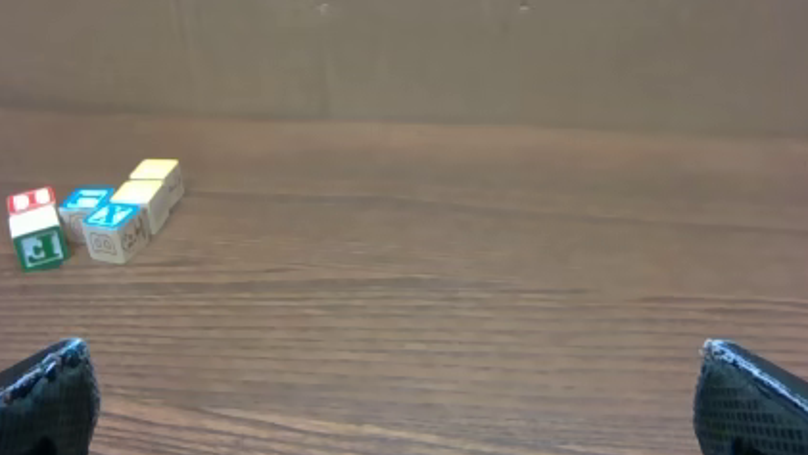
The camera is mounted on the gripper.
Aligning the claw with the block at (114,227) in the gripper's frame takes 19.0 centimeters to the left and 15.3 centimeters down.
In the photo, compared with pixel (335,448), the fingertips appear higher.
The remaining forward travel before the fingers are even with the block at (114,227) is 28.7 centimeters.
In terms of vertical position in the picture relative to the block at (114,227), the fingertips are further down.
